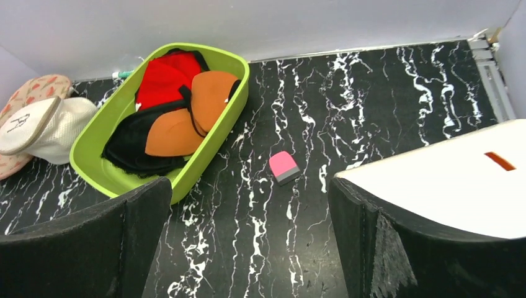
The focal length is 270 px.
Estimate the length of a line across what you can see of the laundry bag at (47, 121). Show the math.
Real span ≈ 13.0 cm
Opposite edges: (41, 157), (52, 98)
Span in the image = √((52 − 41)² + (157 − 98)²) = 60 px
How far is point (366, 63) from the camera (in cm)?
56.4
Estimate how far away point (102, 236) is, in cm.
8.1
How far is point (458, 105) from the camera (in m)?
0.473
